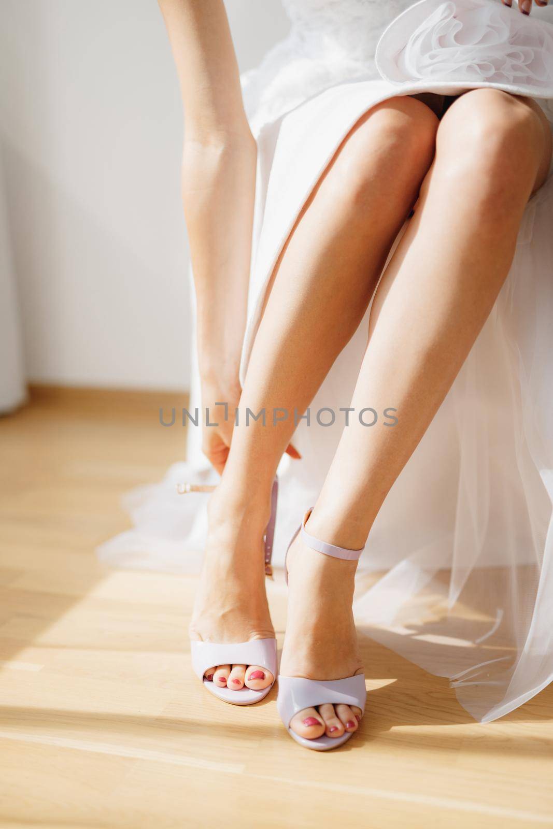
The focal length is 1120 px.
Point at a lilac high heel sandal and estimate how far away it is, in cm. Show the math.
Location: (320, 689)
Opposite edges: (310, 510), (316, 750)
Apparent span = √((316 − 310)² + (750 − 510)²) = 240 px
Real span ≈ 22.5 cm
Depth = focal length × real span / apparent span = 1120 × 22.5 / 240 = 105.0 cm
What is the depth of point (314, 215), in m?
1.079
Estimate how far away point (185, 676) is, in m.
1.127
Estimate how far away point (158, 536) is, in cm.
143.6
